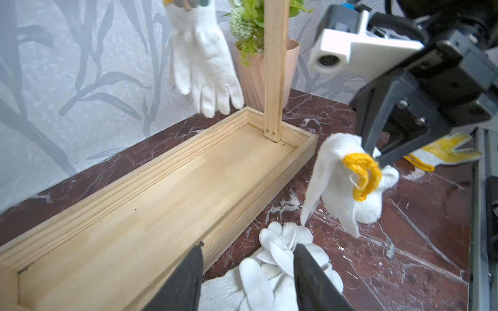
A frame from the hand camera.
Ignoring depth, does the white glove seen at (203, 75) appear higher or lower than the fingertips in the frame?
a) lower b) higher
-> b
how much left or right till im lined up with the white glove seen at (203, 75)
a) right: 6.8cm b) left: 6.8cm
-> b
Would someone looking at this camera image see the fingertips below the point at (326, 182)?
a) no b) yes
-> b
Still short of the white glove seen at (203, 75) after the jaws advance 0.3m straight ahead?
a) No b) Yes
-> a
